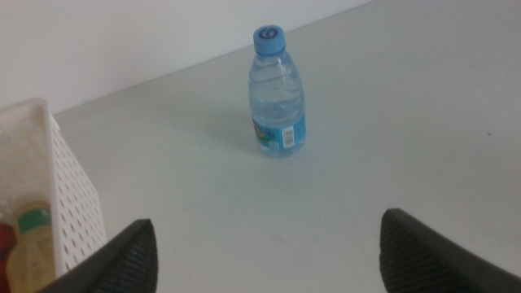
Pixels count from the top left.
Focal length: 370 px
<question>Give me the in-plane correction for aiming the gripper at the yellowish bottle seen at [31, 243].
[A] 23 centimeters to the right, then 15 centimeters down
[B] 23 centimeters to the right, then 15 centimeters up
[C] 23 centimeters to the left, then 15 centimeters down
[D] 23 centimeters to the left, then 15 centimeters up</question>
<answer>C</answer>
<question>What is the remaining forward travel for the fingers to reach the yellowish bottle seen at [31, 243]?
[A] 32 centimeters
[B] 51 centimeters
[C] 21 centimeters
[D] 13 centimeters</question>
<answer>C</answer>
